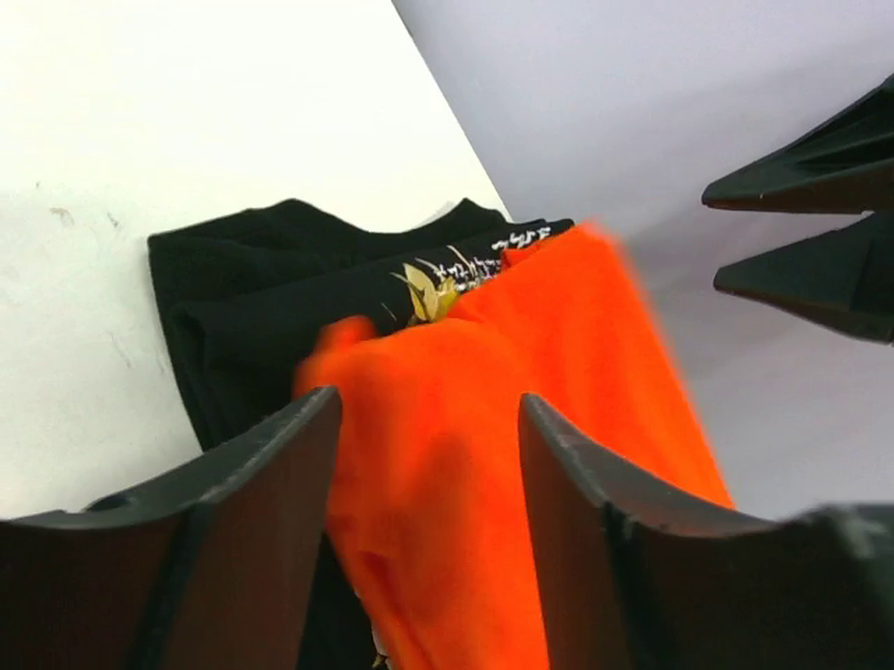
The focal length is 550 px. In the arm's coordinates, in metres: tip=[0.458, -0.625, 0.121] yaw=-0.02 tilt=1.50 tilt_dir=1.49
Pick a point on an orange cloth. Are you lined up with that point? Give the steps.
Orange cloth: at (426, 519)
Where the gripper would land, going straight down: (273, 486)
Error right in the picture ≈ 0.035 m
Error up in the picture ≈ -0.016 m
Picture right, in the arm's axes = (cos(yaw), sin(yaw)) = (cos(-0.02), sin(-0.02)) = (1.000, -0.020)
Picture up, in the arm's axes = (-sin(yaw), cos(yaw)) = (0.020, 1.000)
Move = error right × picture right + error up × picture up = 0.035 × (1.000, -0.020) + (-0.016) × (0.020, 1.000) = (0.035, -0.017) m
New position = tip + move = (0.458, -0.625) + (0.035, -0.017) = (0.493, -0.642) m
Distance to move = √(0.035² + (-0.017)²) = 0.039 m
Lined up (within 0.02 m)? 0.039 ≥ 0.02, so no
